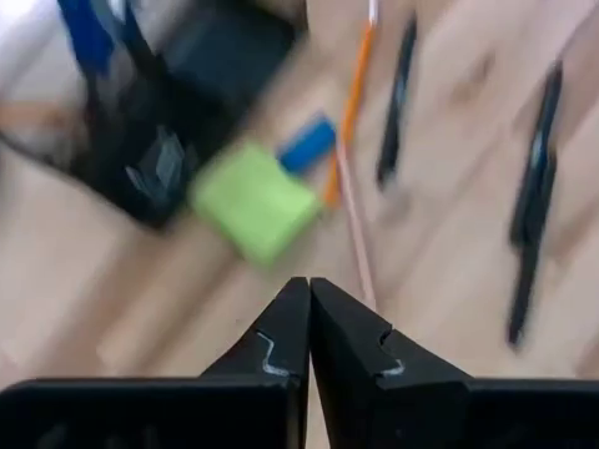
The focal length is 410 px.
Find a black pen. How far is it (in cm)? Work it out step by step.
Position in the image: (534, 193)
Edge pixels: (517, 200), (548, 206)
Size in pixels = √((548 − 517)² + (206 − 200)²) = 32 px
True size ≈ 2.2 cm
Depth = focal length × true size / size in pixels = 410 × 2.2 / 32 = 28.2 cm
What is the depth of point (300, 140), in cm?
31.2
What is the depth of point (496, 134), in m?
0.302
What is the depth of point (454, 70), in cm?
31.4
